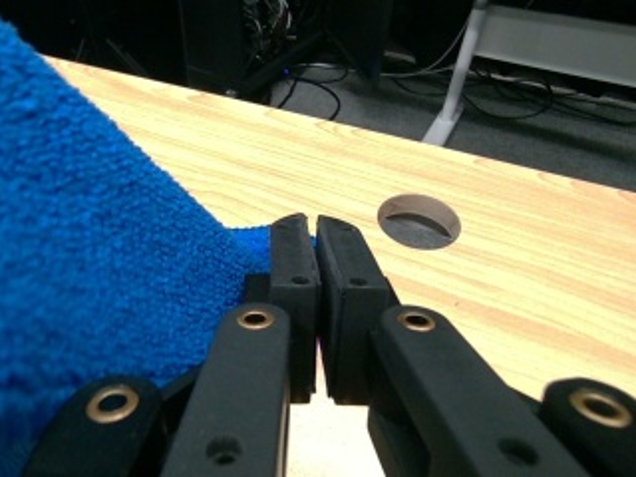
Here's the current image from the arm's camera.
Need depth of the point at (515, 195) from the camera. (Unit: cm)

The camera is 29.6 cm from the point at (515, 195).

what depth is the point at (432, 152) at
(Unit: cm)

I'd estimate 32.7 cm.

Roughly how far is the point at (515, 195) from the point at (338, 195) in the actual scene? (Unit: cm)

11.6 cm or so.

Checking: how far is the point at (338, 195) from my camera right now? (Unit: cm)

Depth: 28.8 cm.

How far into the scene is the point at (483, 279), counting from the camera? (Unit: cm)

It's roughly 24.4 cm from the lens.

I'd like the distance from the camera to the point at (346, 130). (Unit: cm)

34.4 cm, roughly.

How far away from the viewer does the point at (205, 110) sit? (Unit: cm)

Close to 36.0 cm.

